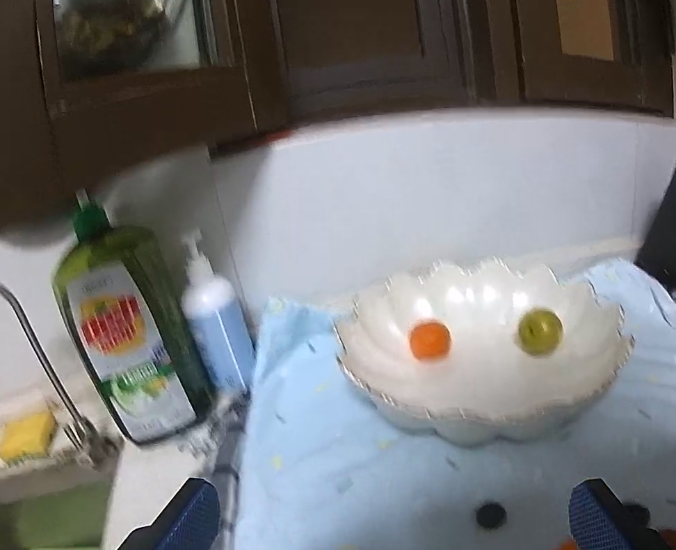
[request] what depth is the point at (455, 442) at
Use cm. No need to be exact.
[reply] Around 33cm.
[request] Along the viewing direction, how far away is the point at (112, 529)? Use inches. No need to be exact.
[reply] Around 12in.
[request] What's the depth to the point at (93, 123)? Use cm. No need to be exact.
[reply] Around 24cm.
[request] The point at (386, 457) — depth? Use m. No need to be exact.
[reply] Around 0.33m.
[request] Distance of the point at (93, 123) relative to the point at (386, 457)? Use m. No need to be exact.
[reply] Around 0.34m.
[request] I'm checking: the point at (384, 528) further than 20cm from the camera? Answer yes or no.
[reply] Yes.
